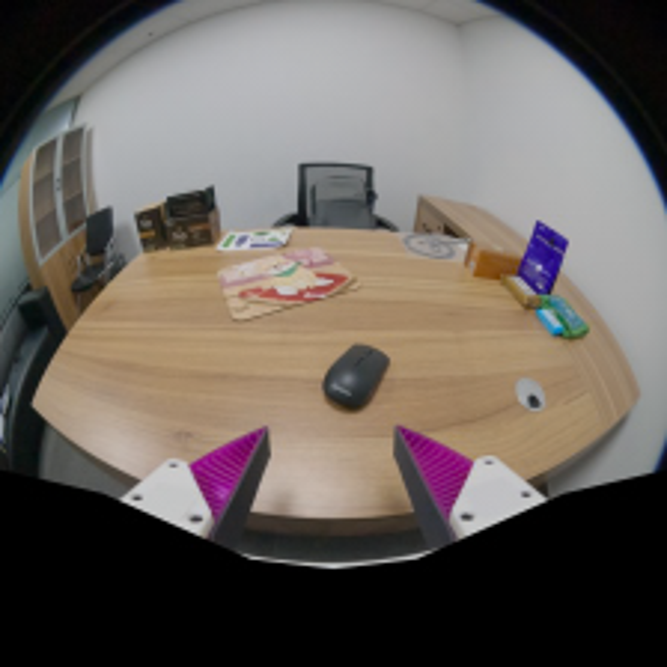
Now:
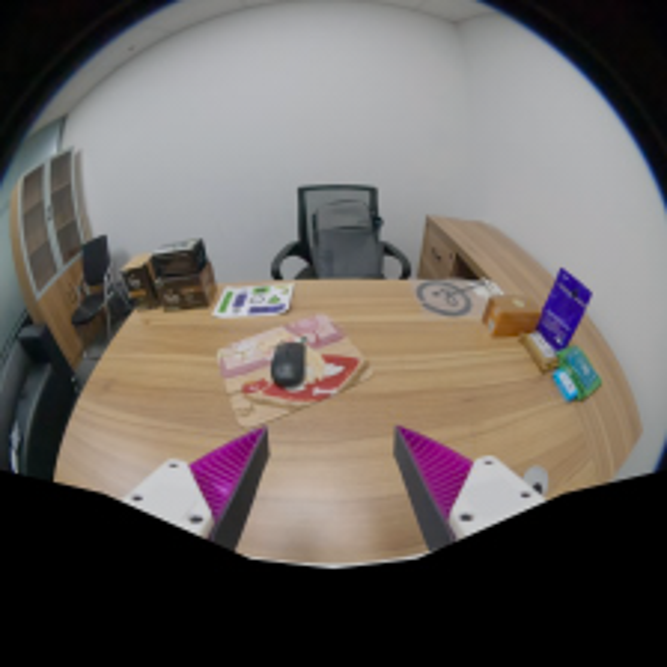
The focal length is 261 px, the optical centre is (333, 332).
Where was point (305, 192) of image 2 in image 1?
[305, 167]
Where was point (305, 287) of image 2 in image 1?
[301, 232]
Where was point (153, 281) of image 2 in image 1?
[163, 222]
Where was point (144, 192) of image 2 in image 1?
[151, 167]
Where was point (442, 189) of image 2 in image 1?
[436, 174]
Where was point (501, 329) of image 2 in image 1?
[482, 269]
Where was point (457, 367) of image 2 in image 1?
[439, 290]
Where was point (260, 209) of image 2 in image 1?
[262, 186]
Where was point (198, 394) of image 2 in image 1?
[196, 300]
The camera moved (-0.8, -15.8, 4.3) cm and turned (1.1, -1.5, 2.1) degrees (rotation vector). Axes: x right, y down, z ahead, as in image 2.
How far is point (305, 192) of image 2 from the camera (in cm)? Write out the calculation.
Match in image 1: (305, 167)
Lens distortion: too large to triangulate
Estimated depth ≈ 122.7 cm
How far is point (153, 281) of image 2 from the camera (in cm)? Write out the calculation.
Match in image 1: (163, 222)
Lens distortion: too large to triangulate
Estimated depth ≈ 58.5 cm
